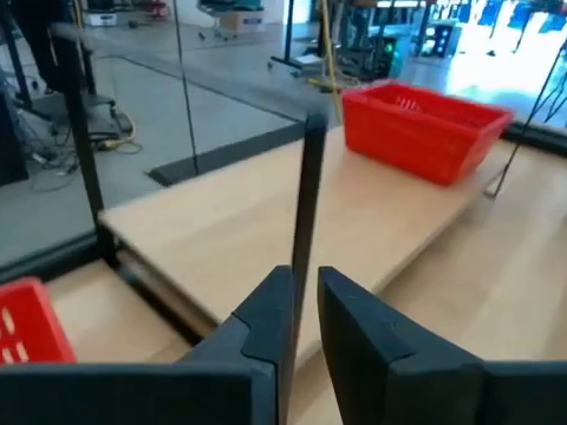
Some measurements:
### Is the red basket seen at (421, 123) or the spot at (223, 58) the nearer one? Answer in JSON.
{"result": "red basket seen at (421, 123)"}

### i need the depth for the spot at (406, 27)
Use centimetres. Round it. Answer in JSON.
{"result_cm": 465}

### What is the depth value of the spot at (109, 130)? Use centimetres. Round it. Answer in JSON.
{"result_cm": 293}

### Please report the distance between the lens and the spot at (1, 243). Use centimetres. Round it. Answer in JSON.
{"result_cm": 172}

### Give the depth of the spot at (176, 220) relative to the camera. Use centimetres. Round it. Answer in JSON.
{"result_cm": 31}

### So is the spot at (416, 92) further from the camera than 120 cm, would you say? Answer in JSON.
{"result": false}

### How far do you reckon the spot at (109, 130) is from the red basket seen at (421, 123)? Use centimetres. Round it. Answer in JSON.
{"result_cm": 302}

